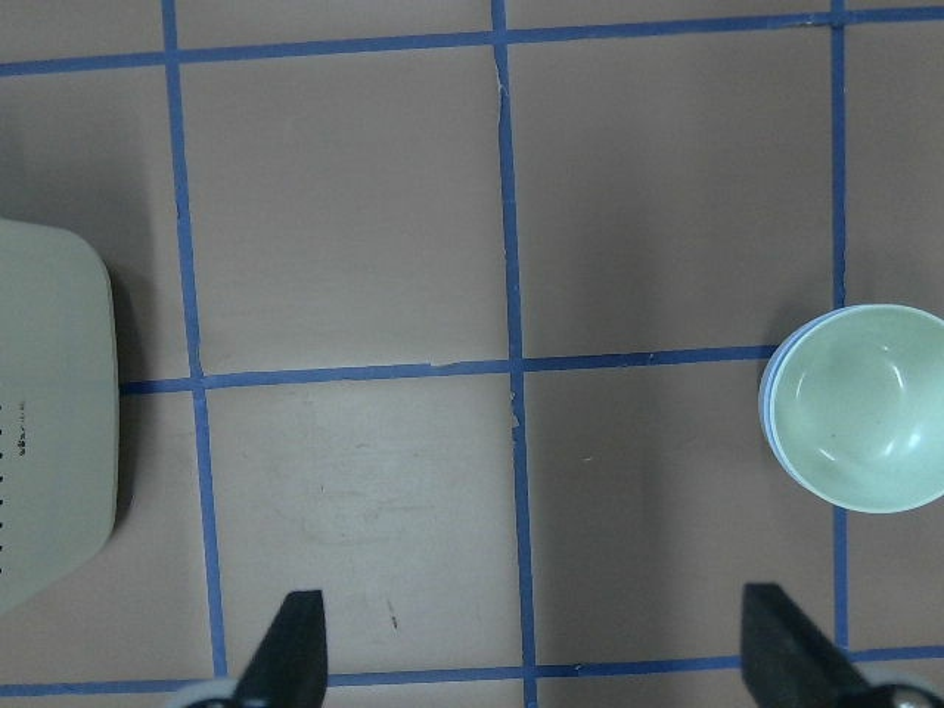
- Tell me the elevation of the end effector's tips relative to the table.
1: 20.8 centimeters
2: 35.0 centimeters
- 2: 35.0 centimeters
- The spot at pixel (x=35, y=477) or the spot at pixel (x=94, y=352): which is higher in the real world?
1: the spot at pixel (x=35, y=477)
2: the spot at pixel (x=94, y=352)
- 1: the spot at pixel (x=35, y=477)
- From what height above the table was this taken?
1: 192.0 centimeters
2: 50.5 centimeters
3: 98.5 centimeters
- 2: 50.5 centimeters
